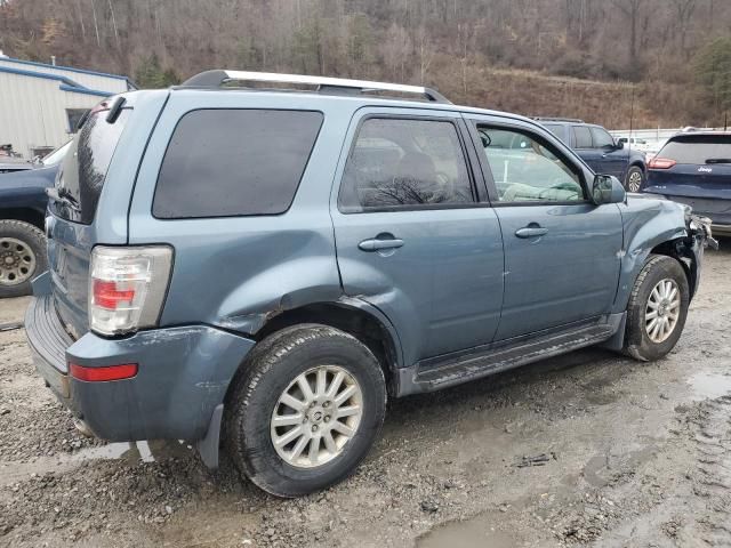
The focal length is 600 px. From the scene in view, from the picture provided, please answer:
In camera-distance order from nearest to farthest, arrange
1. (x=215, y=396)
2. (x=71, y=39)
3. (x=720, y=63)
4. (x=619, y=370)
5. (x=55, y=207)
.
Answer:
1. (x=215, y=396)
2. (x=55, y=207)
3. (x=619, y=370)
4. (x=720, y=63)
5. (x=71, y=39)

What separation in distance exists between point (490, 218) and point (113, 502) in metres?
2.38

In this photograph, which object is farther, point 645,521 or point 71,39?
point 71,39

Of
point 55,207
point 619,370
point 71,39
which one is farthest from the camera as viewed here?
point 71,39

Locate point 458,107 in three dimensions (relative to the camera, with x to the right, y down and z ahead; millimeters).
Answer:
(533, -952, 3422)

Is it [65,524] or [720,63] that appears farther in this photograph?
[720,63]

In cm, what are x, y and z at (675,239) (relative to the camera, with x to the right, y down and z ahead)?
(234, -26, 452)

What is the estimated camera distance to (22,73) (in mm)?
19438

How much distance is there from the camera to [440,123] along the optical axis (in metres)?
3.29

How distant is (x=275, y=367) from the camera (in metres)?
2.59

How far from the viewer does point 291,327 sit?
8.95 feet

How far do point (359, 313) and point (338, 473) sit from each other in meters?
0.78

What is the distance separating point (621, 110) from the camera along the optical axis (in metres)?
75.6

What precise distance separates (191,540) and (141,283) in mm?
1131

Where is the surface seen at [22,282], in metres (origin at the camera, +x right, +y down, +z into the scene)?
(-3.54, 0.09, 6.17)

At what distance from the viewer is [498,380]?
4.18 m

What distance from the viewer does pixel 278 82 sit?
2979 mm

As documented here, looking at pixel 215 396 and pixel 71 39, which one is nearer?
pixel 215 396

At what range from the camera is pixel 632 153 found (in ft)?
49.7

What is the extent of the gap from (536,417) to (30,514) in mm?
2751

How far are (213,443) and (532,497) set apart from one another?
153 cm

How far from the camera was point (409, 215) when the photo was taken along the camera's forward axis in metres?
3.02

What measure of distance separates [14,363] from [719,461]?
15.3 ft
